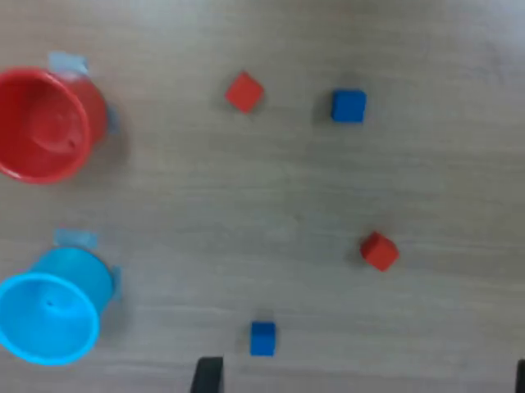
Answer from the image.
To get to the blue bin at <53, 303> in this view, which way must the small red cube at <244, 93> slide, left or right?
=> left
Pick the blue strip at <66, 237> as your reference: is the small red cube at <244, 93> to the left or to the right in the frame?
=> right
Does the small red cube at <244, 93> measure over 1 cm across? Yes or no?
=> yes
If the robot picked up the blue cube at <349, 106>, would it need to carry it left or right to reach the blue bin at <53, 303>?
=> left
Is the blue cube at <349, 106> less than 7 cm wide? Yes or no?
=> yes
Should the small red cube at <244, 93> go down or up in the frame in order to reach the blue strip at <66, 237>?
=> down
